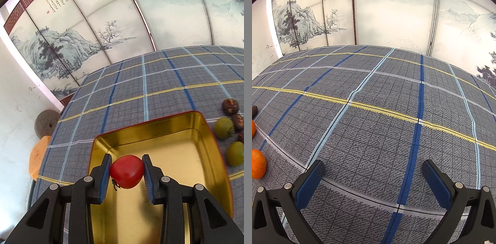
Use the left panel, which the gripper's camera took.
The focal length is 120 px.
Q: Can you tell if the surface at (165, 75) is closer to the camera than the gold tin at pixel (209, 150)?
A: No
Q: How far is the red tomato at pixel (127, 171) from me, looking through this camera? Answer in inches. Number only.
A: 3.5
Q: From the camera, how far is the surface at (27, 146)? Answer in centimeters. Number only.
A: 106.8
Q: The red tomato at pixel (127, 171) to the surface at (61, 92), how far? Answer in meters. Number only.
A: 1.631
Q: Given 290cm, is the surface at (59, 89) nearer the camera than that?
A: Yes
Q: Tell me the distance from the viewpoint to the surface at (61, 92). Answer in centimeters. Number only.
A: 140.5
